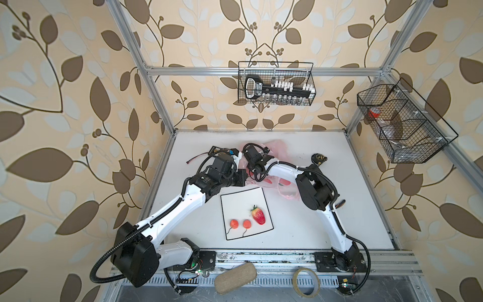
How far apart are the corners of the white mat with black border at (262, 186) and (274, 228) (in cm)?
20.4
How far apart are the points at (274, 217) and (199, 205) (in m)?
0.444
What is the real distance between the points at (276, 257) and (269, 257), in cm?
3.1
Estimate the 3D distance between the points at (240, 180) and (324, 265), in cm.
48.2
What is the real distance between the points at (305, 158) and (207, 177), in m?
0.687
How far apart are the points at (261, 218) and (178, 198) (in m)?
0.437
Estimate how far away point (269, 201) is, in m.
0.917
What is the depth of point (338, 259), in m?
0.654
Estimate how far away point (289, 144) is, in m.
1.190
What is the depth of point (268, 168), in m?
0.716
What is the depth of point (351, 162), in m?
1.073
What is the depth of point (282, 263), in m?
0.757
